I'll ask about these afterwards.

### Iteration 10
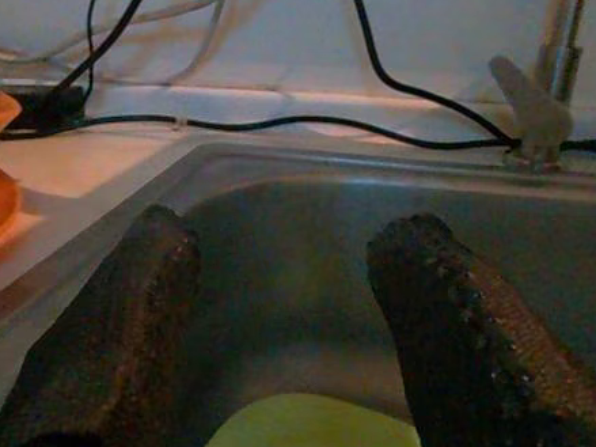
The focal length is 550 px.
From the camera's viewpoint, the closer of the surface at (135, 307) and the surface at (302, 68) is the surface at (135, 307).
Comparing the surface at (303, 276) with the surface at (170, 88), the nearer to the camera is the surface at (303, 276).

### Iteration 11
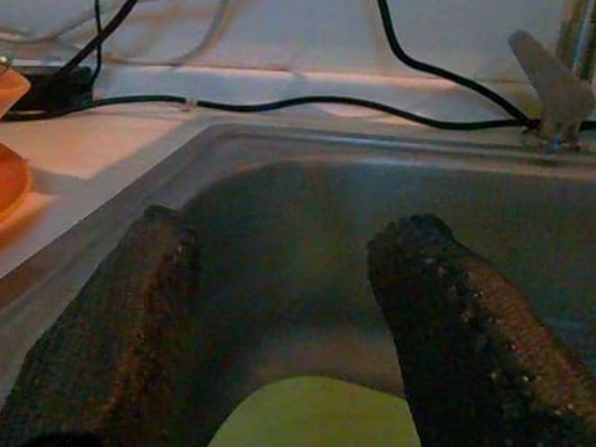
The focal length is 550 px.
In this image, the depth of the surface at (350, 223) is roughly 396 millimeters.
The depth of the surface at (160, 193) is 309 millimeters.
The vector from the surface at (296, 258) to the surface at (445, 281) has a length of 309 millimeters.
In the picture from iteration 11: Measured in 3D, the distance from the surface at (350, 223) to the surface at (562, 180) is 143 millimeters.

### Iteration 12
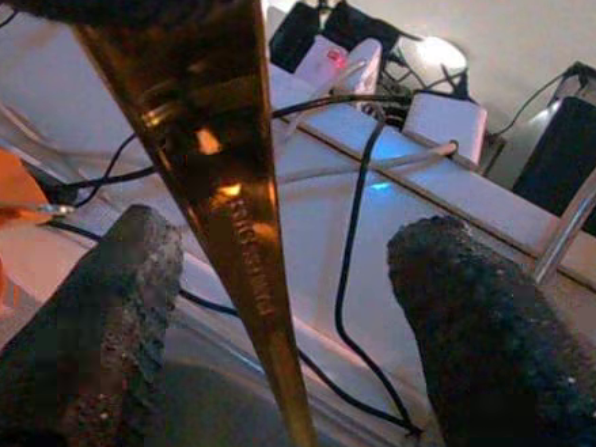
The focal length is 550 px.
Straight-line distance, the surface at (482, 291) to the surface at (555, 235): 422 millimeters.
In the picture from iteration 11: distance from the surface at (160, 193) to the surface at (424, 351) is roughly 249 millimeters

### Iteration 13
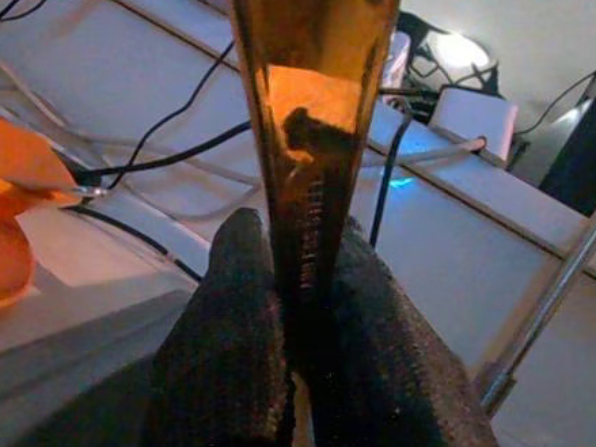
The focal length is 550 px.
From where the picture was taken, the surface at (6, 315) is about 269 millimeters away.
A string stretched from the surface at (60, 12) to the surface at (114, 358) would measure 406 millimeters.
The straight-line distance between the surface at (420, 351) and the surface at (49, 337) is 260 millimeters.
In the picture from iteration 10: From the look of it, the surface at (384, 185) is 399 millimeters from the camera.
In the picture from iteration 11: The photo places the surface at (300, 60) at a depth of 466 millimeters.
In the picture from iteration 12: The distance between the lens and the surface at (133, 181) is 518 millimeters.
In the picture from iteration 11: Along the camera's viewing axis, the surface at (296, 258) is 387 millimeters out.
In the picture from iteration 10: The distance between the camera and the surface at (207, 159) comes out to 410 millimeters.
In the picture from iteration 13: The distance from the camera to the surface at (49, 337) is 277 millimeters.
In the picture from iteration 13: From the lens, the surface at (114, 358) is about 304 millimeters away.
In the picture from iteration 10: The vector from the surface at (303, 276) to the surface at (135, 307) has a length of 335 millimeters.
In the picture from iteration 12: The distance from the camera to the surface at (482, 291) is 77 millimeters.
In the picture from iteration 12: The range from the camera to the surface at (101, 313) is 67 millimeters.
